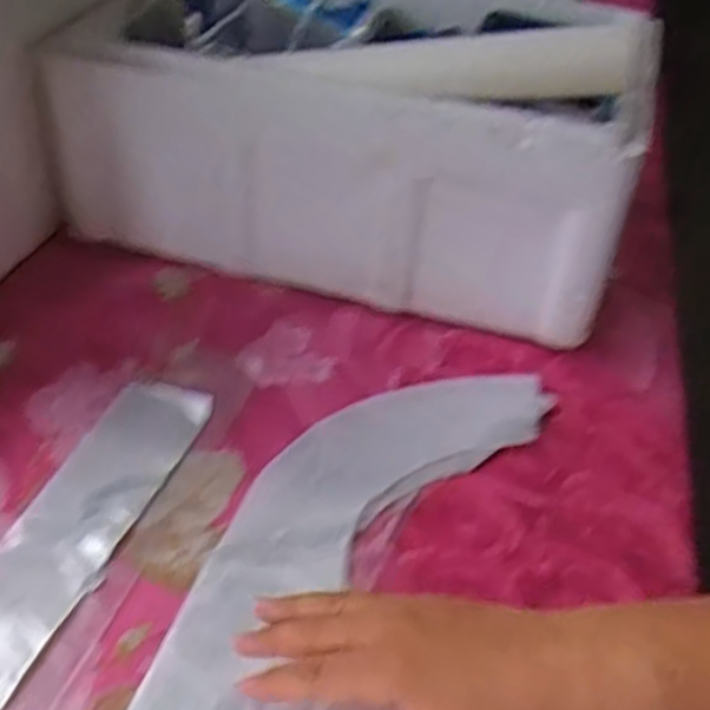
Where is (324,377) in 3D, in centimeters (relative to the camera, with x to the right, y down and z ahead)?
(-2.0, 1.5, 57.2)

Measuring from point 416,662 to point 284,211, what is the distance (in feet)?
1.099

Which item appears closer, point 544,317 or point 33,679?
point 33,679

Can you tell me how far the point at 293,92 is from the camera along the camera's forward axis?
0.541 m

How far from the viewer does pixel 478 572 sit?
18.55 inches

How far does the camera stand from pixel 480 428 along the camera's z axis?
0.539 metres

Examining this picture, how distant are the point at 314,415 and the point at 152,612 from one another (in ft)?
0.538

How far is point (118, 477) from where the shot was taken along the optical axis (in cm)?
49.9

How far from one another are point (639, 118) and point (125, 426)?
13.99 inches

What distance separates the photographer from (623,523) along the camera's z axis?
0.499 m

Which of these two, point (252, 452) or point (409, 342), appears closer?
point (252, 452)

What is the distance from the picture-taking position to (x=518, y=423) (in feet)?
1.796

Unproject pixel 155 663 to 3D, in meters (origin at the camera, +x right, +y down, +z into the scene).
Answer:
(-0.096, 0.148, 0.416)

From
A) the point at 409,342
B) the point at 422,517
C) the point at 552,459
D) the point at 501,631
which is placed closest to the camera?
the point at 501,631

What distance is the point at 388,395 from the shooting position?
21.74 inches

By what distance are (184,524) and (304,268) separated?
0.218 meters

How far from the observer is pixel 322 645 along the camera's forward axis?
14.83 inches

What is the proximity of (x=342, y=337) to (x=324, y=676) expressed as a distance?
0.279 metres

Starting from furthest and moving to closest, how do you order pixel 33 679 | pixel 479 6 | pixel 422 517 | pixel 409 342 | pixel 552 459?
pixel 479 6 → pixel 409 342 → pixel 552 459 → pixel 422 517 → pixel 33 679

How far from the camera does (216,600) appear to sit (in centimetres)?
44.1

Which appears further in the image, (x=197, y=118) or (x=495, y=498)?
(x=197, y=118)

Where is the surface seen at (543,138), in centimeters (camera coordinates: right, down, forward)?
(11.0, -12.7, 52.0)

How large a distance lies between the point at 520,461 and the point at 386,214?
0.588 feet
